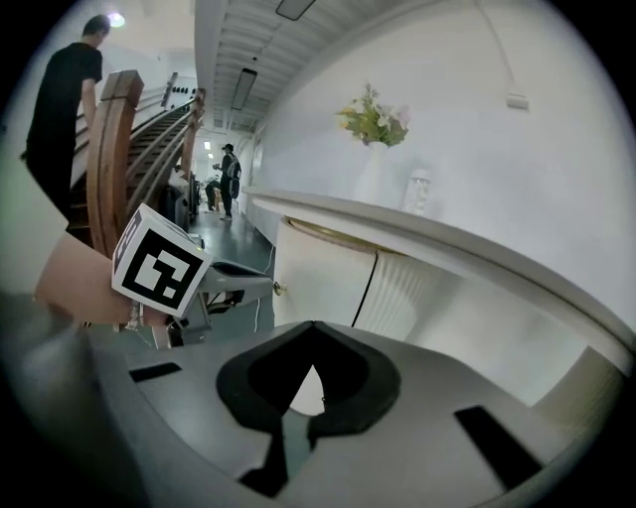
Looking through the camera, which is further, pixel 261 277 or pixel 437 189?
pixel 437 189

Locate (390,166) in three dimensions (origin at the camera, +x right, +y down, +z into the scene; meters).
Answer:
(0.356, -0.397, 0.623)

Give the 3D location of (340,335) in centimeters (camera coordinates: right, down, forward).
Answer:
(1.5, 5.5, 8.6)

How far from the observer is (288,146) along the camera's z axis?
1.51 m

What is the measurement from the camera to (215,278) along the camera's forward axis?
0.475ft

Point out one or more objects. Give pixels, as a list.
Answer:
- wooden stair rail (108, 159)

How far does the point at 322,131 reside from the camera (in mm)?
1013

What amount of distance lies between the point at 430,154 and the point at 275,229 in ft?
5.49

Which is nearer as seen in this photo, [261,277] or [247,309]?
[261,277]

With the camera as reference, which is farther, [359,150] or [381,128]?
[359,150]

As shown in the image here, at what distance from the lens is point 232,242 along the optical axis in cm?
200.7

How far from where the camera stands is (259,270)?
145.4 cm

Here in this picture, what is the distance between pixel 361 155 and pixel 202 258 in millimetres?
914

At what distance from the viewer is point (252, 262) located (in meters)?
1.59

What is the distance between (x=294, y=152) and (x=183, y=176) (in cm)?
164.6

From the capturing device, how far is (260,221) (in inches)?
94.29

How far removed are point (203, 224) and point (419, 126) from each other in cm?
332.8

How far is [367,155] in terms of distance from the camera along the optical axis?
28.43 inches
